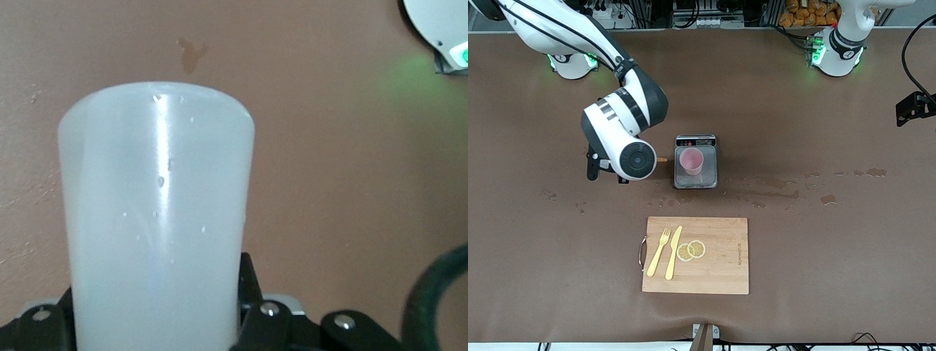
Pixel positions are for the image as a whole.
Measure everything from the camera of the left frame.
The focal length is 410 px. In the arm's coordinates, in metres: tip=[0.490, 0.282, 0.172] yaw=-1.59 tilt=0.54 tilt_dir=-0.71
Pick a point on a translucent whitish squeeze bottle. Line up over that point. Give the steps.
Translucent whitish squeeze bottle: at (157, 215)
Spot straight below the gripper: (169, 272)
Gap right in the image ~ -0.020 m
Gap up in the image ~ 0.019 m
Image right, in the arm's axes = (cos(yaw), sin(yaw)) = (cos(-1.59), sin(-1.59)) = (-0.019, -1.000)
Image up, in the arm's axes = (-sin(yaw), cos(yaw)) = (1.000, -0.019)
Move = gap right * image right + gap up * image up = -0.020 * (-0.019, -1.000) + 0.019 * (1.000, -0.019) = (0.019, 0.020) m
Target = tip + move = (0.490, 0.282) + (0.019, 0.020) = (0.509, 0.302) m
Distance to move = sqrt(0.019**2 + 0.020**2) = 0.028 m
Lined up before moving (within 0.02 m)? 0.028 >= 0.02, so no
